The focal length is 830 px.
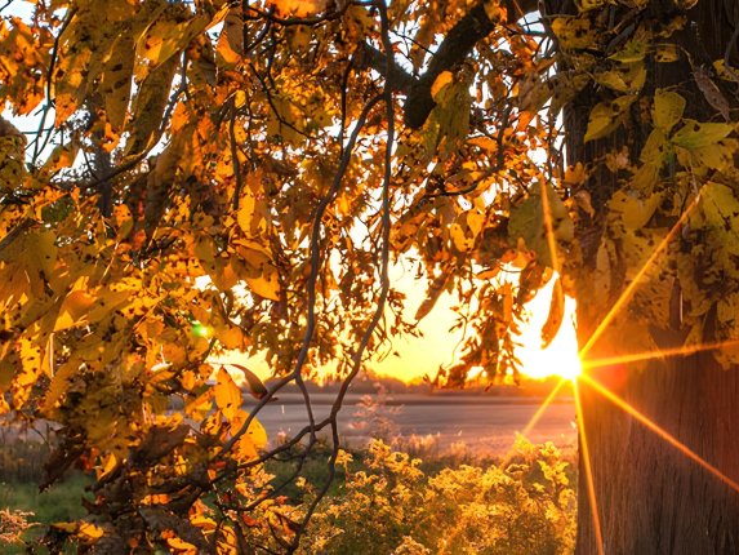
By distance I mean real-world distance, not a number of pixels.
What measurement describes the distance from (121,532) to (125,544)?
0.09 ft

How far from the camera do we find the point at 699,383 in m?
2.92

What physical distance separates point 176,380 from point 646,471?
1782mm

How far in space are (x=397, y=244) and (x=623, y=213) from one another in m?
2.05

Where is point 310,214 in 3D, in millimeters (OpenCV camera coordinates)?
(-253, -267, 3552)

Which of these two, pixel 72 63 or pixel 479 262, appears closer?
pixel 72 63

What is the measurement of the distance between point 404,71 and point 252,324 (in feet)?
7.41

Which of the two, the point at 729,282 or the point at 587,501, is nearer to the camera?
the point at 729,282

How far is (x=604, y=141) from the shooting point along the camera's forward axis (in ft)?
10.6

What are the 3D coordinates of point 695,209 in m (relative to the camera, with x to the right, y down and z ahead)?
(0.63, -0.13, 1.60)

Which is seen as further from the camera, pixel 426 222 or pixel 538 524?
pixel 538 524

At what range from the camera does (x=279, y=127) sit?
7.20ft

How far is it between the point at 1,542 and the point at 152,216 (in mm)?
9544

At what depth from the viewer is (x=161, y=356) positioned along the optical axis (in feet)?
6.73

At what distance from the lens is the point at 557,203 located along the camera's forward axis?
54.4 inches

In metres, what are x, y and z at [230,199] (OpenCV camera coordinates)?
(-0.39, -0.22, 2.32)

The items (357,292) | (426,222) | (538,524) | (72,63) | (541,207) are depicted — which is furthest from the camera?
(538,524)

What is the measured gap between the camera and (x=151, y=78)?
144 cm

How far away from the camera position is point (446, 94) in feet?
5.28

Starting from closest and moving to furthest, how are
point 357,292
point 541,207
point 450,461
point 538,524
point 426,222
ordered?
1. point 541,207
2. point 426,222
3. point 357,292
4. point 538,524
5. point 450,461

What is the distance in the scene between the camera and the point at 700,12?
126 inches

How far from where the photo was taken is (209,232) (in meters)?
1.71

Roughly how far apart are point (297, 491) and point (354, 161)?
840 centimetres
